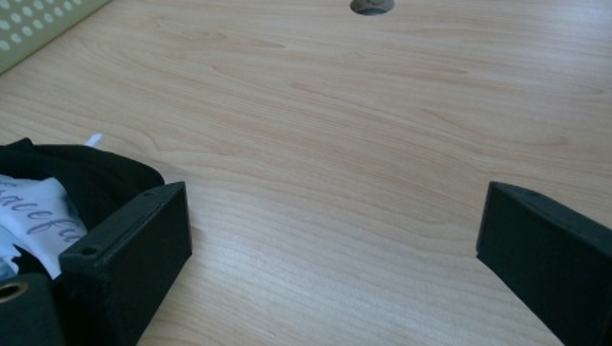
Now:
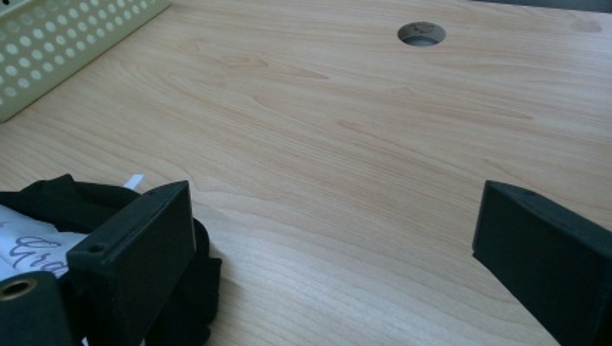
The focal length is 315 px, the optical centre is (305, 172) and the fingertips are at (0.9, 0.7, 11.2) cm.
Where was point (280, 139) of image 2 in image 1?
[237, 101]
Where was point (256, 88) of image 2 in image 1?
[215, 59]
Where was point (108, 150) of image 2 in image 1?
[70, 121]
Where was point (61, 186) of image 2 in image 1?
[19, 150]
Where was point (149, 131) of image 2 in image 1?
[110, 102]
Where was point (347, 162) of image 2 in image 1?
[298, 118]
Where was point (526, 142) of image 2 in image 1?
[460, 92]
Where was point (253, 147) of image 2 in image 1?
[211, 110]
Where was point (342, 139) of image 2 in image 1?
[295, 98]
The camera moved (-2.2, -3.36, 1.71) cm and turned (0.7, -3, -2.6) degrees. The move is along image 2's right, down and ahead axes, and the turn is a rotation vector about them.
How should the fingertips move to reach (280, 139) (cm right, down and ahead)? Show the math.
Match in image 1: (237, 101)
Lens distortion: small
Without the rotation = (237, 101) rotated by (-0.7, 3, 2.6) degrees = (257, 103)
Disparity in y = 103 - 139 = -36 px
Pixels from centre = 103 - 172 = -69 px
Depth = (focal length × move down - pixels from centre × move ahead) / disparity = (315 × (-3.36) - (-69) × 1.71) / (-36) = (-1058.4 - (-117.99)) / (-36) = -940.41 / (-36) = 26.1 cm
Right of the camera = (x - centre x) × depth / focal length = (280 - 305) × 26.1 / 315 = -2.1 cm
Down from the camera = (y - centre y) × depth / focal length = (139 - 172) × 26.1 / 315 = -2.7 cm
Offset = (right, down, depth) - fingertips = (-2.1, -2.7, 26.1) - (0.9, 0.7, 11.2) = (-3.0, -3.4, 14.9) cm
Would closing now pinch that exact spot? no
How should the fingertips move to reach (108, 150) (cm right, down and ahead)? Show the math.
Match in image 1: (70, 121)
Lens distortion: small
Without the rotation = (70, 121) rotated by (-0.7, 3, 2.6) degrees = (97, 117)
Disparity in y = 117 - 150 = -33 px
Pixels from centre = 117 - 172 = -55 px
Depth = (focal length × move down - pixels from centre × move ahead) / disparity = (315 × (-3.36) - (-55) × 1.71) / (-33) = (-1058.4 - (-94.05)) / (-33) = -964.35 / (-33) = 29.2 cm
Right of the camera ≈ -18.4 cm
Down from the camera ≈ -2.1 cm
Offset = (right, down, depth) - fingertips = (-18.4, -2.1, 29.2) - (0.9, 0.7, 11.2) = (-19.3, -2.8, 18.0) cm
Would closing now pinch that exact spot? no
